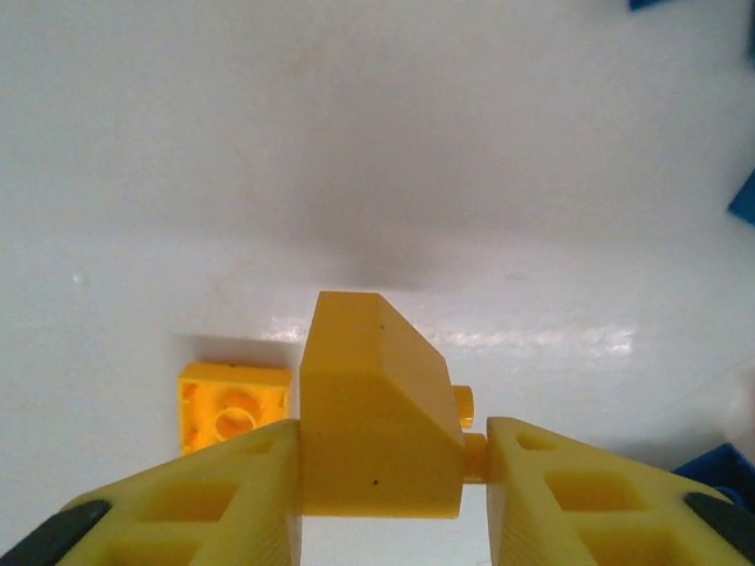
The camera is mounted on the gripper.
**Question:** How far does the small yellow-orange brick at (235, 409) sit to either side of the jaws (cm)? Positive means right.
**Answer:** -4.5

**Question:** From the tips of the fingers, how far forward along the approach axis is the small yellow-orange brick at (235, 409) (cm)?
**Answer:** 4.2

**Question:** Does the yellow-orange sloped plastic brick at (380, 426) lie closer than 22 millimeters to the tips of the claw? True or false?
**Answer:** True

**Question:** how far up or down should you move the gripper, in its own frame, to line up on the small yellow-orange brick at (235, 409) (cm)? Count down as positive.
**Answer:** 3.0

